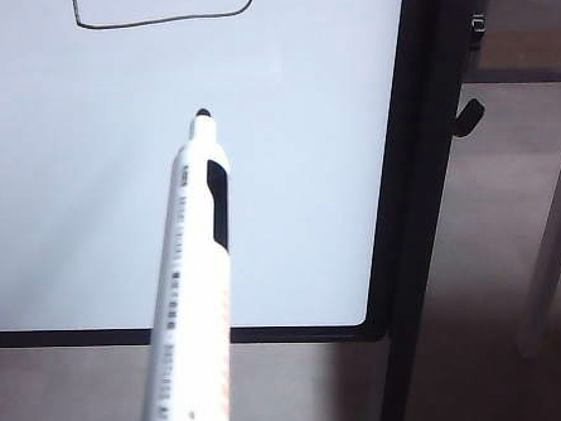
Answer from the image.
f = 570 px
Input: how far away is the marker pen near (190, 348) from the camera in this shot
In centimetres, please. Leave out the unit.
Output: 9.8
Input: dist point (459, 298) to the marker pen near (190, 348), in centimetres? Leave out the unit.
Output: 161.1
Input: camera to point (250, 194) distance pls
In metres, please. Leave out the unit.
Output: 0.399
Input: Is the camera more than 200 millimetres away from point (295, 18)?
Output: yes
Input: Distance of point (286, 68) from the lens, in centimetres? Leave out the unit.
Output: 35.7
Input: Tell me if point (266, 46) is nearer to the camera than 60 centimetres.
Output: yes
